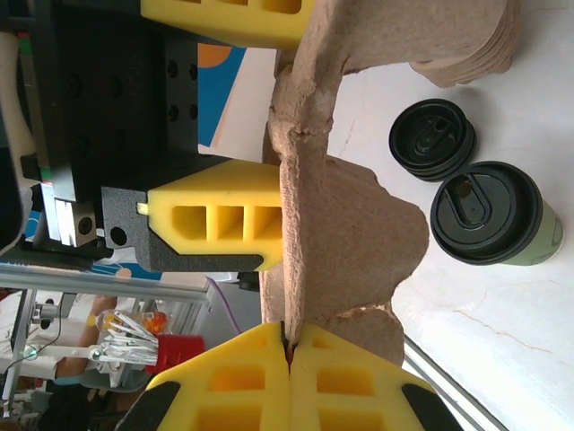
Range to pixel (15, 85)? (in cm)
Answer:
About 10.0 centimetres.
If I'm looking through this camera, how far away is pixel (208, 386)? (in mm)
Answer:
About 64 millimetres.
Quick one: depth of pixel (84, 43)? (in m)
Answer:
About 0.093 metres.
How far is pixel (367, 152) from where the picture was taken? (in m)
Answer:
About 0.573 metres.
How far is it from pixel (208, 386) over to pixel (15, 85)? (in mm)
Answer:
About 100 millimetres.
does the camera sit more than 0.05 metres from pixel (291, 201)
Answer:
Yes.
